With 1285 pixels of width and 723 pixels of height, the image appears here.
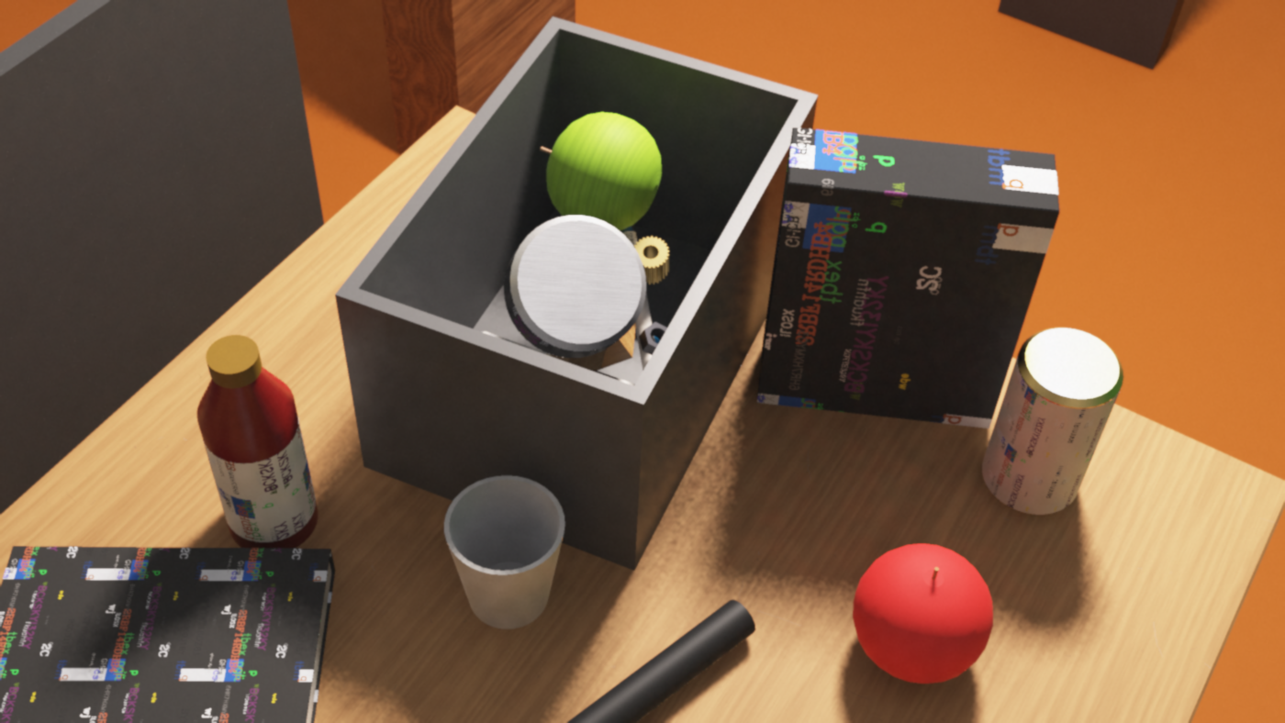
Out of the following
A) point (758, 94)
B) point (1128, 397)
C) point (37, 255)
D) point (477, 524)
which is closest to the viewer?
point (477, 524)

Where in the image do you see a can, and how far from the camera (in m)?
[575, 286], 0.951 m

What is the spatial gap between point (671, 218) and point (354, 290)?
33.2 centimetres

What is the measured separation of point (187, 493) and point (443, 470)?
0.175m

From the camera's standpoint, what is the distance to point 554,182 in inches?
40.47

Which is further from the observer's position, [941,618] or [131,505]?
[131,505]

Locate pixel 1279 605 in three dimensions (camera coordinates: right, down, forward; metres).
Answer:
(0.834, 0.319, 2.043)

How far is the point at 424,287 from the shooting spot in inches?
40.38

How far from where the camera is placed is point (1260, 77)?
2.767 m

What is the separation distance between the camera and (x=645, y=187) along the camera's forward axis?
1027mm

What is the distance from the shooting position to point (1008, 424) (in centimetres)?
100.5

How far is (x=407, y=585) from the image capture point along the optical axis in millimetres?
995

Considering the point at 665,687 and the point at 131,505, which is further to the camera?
the point at 131,505

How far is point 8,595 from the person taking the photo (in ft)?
3.121

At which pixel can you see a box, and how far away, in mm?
(903,274), 991 mm

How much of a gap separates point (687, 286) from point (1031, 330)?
4.263 feet

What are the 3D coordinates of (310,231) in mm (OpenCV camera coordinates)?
(-329, -129, 1545)

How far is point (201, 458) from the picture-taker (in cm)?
105.6

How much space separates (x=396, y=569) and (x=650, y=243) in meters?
0.272
